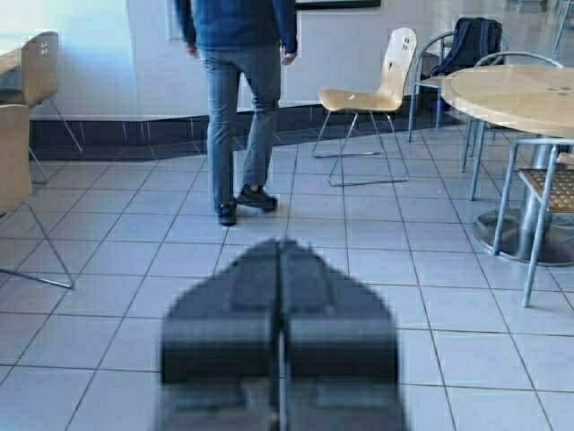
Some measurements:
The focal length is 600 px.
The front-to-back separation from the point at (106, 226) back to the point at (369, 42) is 0.98 meters.
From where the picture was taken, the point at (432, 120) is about 3.84 meters away.
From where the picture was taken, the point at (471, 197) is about 2.83 meters away.
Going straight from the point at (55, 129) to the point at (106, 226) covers 1.11 meters.
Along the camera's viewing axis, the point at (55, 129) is 3.44 meters out.
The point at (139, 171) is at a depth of 3.18 meters.
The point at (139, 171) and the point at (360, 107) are 1.21 meters apart.
